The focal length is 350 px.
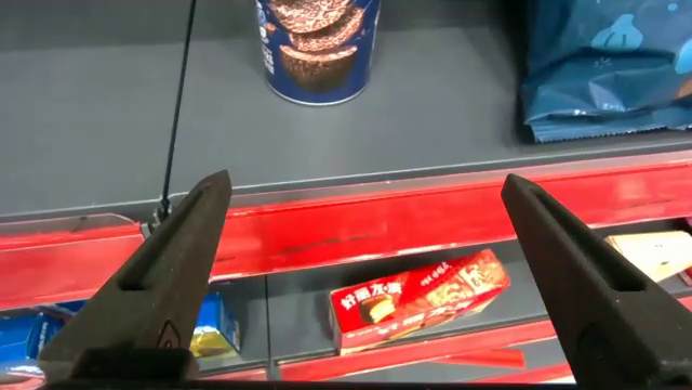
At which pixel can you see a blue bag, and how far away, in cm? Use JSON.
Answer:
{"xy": [607, 65], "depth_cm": 17.9}

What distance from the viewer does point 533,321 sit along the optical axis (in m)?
0.56

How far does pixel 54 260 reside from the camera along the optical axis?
0.547ft

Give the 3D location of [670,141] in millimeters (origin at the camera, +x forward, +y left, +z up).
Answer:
(204, -190, 30)

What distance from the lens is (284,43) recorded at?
0.627 ft

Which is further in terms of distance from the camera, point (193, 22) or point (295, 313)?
point (295, 313)

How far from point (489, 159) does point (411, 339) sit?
0.41 m

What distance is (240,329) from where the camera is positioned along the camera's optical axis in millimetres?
529

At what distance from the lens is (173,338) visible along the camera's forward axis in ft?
0.25

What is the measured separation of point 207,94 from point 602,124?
227 mm

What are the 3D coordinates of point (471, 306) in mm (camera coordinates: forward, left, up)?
(505, -182, -162)

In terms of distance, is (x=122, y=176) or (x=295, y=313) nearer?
(x=122, y=176)

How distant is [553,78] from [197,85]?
0.21 m

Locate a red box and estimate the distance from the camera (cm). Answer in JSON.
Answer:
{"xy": [422, 304], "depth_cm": 45.3}

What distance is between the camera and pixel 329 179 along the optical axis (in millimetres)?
184

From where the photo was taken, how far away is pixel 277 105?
8.46 inches

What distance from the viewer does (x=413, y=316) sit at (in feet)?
1.49

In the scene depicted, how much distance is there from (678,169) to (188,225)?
265mm

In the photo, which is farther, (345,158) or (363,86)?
(363,86)

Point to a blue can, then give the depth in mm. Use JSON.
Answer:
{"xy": [317, 49], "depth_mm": 190}
